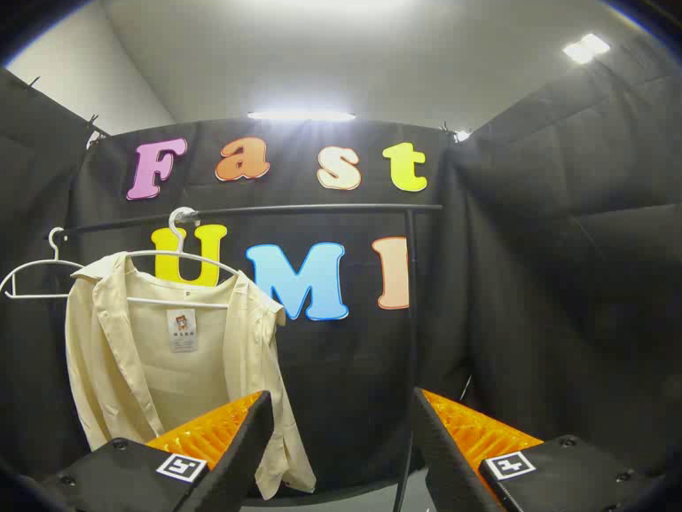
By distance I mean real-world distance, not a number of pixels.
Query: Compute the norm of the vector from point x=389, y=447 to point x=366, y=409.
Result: Estimated: 31 centimeters.
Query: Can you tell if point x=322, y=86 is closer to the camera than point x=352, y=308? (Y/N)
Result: N.
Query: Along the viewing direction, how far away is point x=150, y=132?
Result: The depth is 98 centimeters.
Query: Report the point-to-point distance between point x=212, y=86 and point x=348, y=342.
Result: Straight line: 272 centimeters.
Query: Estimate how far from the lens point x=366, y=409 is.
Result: I'd estimate 97 centimeters.
